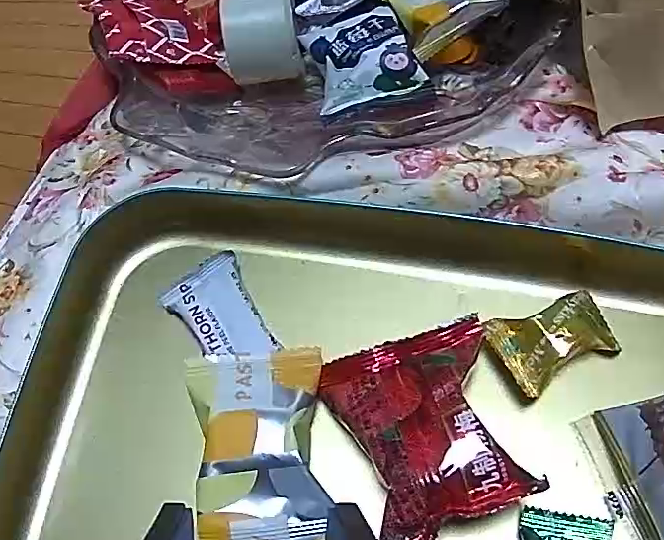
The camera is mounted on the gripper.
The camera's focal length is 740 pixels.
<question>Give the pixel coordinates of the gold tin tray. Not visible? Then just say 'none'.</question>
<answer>column 95, row 299</answer>
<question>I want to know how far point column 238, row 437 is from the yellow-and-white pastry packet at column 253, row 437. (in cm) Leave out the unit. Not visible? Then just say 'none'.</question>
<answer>0.5</answer>
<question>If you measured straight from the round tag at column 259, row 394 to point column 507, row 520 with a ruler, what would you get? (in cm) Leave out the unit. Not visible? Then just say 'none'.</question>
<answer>none</answer>
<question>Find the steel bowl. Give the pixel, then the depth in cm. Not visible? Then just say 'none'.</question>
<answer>none</answer>
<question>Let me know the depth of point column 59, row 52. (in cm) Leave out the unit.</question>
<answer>88.2</answer>
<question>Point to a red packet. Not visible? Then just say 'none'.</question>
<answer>column 426, row 437</answer>
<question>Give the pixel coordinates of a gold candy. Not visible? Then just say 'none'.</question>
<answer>column 549, row 343</answer>
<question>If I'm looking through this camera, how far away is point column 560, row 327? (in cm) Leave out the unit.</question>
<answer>26.0</answer>
